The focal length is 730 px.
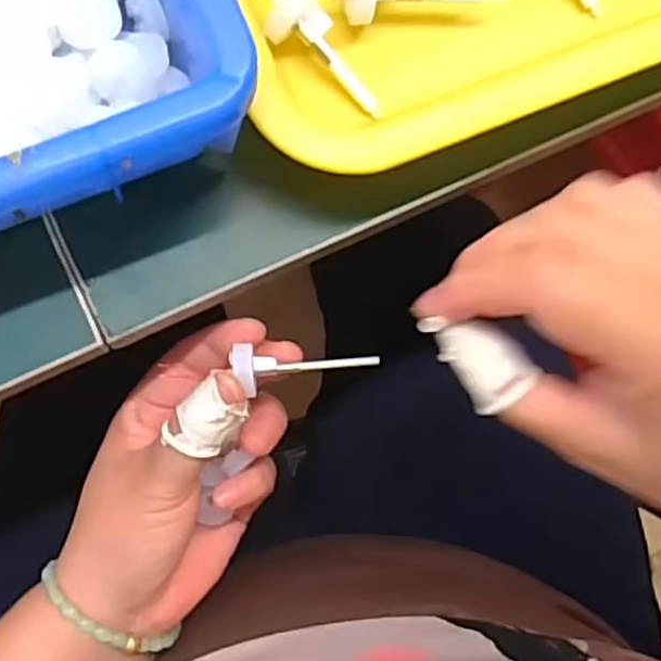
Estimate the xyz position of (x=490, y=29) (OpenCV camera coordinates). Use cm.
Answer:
(5.8, -11.2, 28.3)

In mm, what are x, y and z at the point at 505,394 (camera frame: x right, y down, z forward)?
(54, 21, 240)

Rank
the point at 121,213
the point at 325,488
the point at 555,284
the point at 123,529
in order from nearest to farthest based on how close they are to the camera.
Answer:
the point at 555,284, the point at 121,213, the point at 123,529, the point at 325,488

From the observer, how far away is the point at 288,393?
545 millimetres

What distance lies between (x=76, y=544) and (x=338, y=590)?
0.14 m

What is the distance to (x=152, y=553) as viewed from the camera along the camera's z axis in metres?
0.28

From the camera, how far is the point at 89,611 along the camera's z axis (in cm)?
27.6

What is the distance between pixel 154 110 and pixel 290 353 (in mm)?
111

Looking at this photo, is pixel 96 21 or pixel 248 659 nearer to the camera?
pixel 96 21

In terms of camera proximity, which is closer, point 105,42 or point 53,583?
point 105,42

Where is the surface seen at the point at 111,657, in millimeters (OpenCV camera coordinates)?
(-90, 134, 285)

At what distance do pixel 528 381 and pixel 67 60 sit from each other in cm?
17.8

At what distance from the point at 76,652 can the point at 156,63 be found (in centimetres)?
22.5

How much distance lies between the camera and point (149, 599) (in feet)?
0.94

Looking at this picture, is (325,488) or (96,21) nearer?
(96,21)

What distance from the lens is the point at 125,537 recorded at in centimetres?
27.3

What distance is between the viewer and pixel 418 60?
277mm

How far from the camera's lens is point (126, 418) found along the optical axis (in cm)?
30.0

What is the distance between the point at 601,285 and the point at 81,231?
166mm

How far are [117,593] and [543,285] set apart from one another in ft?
0.64

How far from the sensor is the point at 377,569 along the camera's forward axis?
1.288 feet

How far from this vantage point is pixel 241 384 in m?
0.26

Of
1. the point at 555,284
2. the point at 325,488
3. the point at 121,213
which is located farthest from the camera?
the point at 325,488
